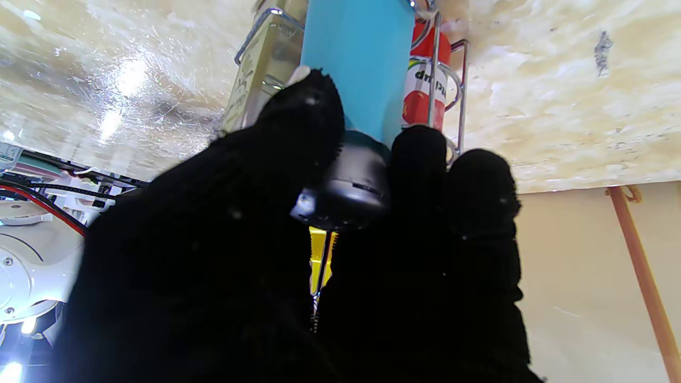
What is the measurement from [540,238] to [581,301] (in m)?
0.082

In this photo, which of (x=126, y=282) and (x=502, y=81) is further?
(x=502, y=81)

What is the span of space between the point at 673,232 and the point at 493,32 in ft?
1.054

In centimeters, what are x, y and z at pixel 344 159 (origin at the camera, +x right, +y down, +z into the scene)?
(0.3, -1.3, 10.6)

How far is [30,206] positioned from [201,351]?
34.2 cm

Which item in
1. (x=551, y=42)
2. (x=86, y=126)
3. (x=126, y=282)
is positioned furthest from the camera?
(x=86, y=126)

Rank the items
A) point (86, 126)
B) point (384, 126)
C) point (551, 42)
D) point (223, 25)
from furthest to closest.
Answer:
point (86, 126)
point (223, 25)
point (551, 42)
point (384, 126)

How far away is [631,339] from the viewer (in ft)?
0.939

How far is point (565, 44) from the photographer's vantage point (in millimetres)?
158

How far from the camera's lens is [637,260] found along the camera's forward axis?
1.007 ft

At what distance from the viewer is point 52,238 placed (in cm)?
26.6

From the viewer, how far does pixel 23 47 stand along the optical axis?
0.254 m

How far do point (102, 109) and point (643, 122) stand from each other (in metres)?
0.536

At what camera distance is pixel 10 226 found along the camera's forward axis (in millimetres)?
249

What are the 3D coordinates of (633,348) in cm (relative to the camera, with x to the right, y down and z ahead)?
(29.6, 15.2, 28.4)

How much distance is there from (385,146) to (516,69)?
0.416 ft

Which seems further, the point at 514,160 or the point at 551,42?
the point at 514,160

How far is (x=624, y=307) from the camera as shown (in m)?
0.299

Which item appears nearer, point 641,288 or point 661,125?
point 661,125

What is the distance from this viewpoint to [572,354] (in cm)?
31.4

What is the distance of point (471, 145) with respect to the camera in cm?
28.2

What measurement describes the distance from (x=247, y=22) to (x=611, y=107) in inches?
9.96

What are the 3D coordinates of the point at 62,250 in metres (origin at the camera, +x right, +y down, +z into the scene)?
(-0.254, 0.050, 0.264)
